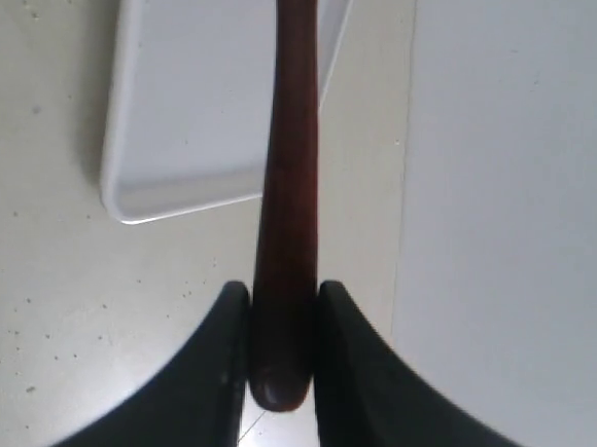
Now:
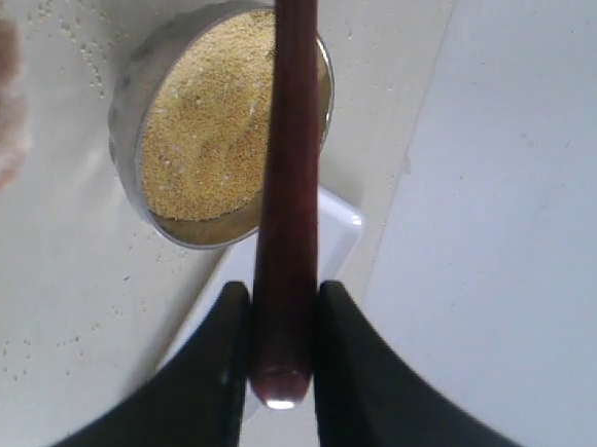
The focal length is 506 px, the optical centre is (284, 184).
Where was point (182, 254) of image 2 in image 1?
out of view
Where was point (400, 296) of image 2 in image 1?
out of view
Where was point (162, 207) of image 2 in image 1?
out of view
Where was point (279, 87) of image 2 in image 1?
moved
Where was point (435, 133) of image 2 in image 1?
out of view
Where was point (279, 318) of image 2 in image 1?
moved
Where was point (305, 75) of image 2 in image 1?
moved
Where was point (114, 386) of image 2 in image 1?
[52, 143]
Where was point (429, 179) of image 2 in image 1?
out of view
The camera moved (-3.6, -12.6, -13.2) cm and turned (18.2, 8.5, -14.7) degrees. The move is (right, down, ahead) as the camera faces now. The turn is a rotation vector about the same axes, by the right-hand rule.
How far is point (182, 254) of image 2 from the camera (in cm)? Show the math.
Same point in image 1: out of view, so can't triangulate
Depth ≈ 37.2 cm
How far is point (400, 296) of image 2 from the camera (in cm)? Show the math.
Same point in image 1: out of view, so can't triangulate
Depth ≈ 61.8 cm
